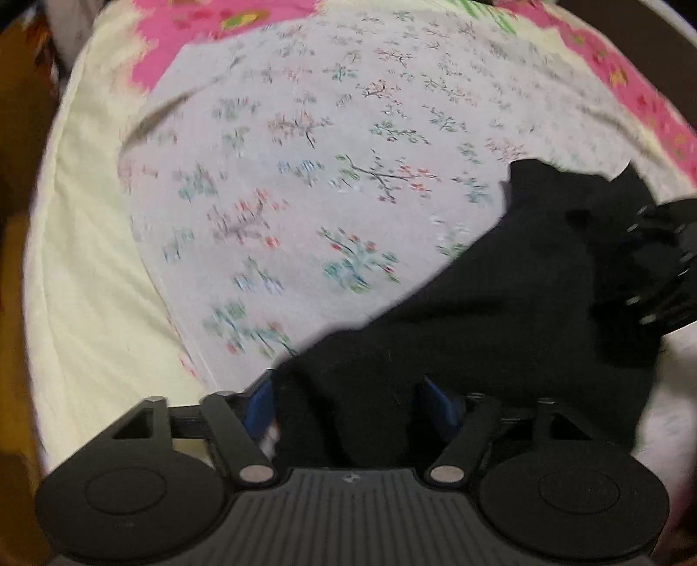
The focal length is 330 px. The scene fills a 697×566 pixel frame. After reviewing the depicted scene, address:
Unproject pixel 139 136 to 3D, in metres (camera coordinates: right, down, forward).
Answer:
(-0.174, -0.140, 0.202)

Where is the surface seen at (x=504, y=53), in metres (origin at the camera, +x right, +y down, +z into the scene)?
(0.288, -0.464, 0.413)

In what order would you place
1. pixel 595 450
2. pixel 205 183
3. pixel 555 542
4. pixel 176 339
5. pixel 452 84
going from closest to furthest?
pixel 555 542 < pixel 595 450 < pixel 176 339 < pixel 205 183 < pixel 452 84

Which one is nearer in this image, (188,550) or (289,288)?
(188,550)

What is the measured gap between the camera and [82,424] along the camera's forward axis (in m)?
0.111

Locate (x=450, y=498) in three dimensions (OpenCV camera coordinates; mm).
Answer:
(20, 38, 52)

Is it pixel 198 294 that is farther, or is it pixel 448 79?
pixel 448 79

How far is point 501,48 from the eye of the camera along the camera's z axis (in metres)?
0.415

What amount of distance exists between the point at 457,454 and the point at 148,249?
18.7cm

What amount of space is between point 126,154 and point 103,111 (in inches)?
3.88

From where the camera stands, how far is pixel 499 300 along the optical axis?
0.162 meters

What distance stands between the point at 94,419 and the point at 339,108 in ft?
0.972

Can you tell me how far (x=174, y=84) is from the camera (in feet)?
0.785

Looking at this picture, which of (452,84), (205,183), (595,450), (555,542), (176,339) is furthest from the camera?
(452,84)

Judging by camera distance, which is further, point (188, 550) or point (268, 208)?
point (268, 208)

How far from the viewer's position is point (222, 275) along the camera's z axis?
0.171 meters

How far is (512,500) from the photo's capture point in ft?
0.158

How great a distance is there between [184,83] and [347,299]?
285 mm

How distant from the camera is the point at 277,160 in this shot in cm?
21.6

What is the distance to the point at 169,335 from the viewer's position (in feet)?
0.487

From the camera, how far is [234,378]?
0.149 m

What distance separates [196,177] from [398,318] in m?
0.165

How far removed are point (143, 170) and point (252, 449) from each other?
219mm
